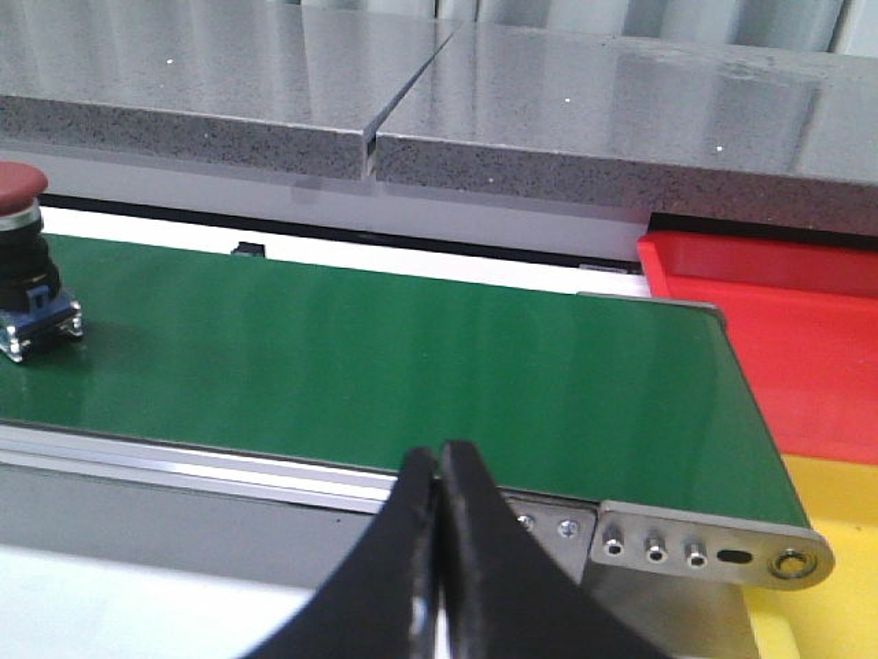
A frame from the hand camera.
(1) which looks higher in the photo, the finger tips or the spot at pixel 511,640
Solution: the finger tips
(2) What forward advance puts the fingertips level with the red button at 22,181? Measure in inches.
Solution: 6.3
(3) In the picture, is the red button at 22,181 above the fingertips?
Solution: yes
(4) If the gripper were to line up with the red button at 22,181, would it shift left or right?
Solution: left
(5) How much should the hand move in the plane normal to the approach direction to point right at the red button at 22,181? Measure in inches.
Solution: left: 6.3 and up: 1.1
